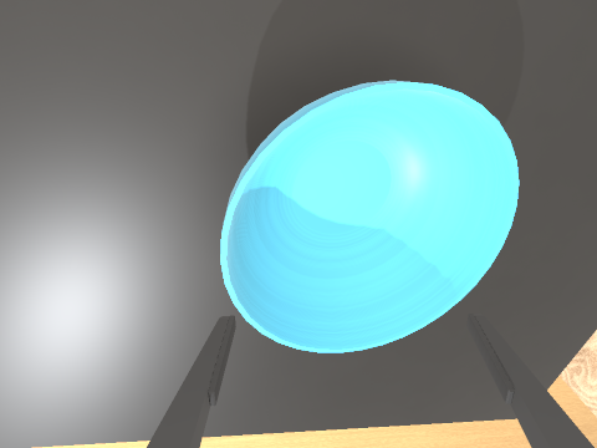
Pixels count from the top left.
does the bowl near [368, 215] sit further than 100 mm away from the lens Yes.
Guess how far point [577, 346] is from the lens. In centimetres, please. About 47.0 cm.
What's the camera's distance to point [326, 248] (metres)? About 0.299 m.
